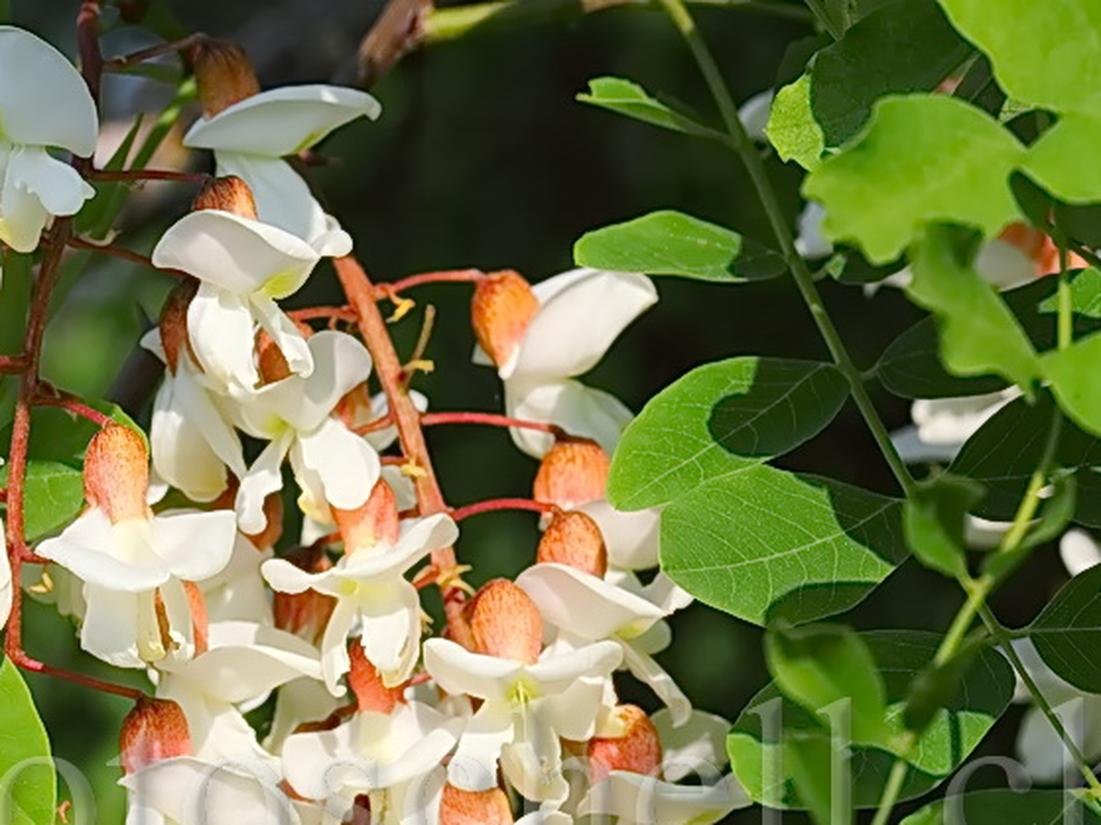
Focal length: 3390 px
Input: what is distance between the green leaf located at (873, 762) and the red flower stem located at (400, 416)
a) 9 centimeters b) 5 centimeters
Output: b
